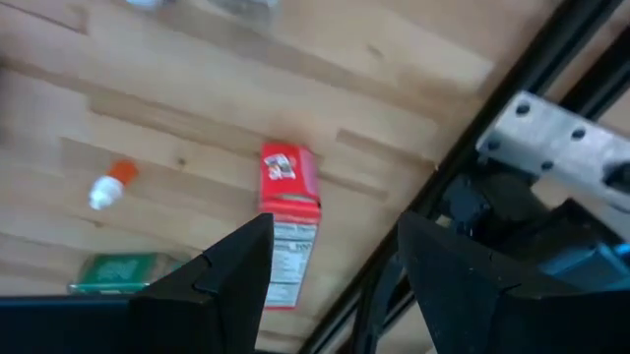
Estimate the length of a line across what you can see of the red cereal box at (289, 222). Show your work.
Physical span ≈ 13.6 cm
Edges: (289, 144), (289, 308)
Span in pixels = 308 − 144 = 164 px
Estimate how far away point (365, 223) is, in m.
0.312
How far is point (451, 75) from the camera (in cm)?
22.9
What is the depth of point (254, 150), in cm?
26.3
